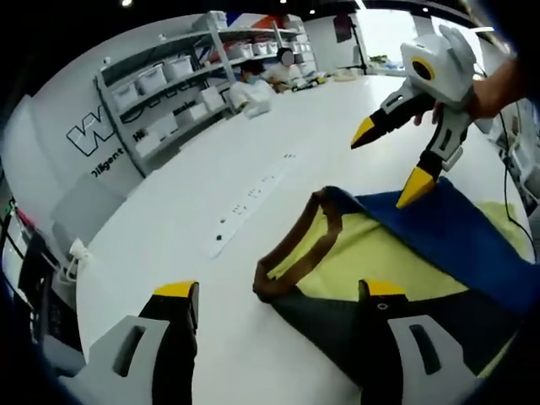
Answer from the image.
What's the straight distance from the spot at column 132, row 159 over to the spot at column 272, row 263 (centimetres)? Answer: ~235.5 centimetres
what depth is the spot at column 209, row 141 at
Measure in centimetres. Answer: Roughly 67.5 centimetres from the viewpoint.
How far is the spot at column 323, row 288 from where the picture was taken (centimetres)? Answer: Around 15.4 centimetres.
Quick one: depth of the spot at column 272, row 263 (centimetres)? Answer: That's 18.1 centimetres.
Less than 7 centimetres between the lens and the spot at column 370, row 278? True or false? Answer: false
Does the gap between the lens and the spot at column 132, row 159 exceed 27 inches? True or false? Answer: true
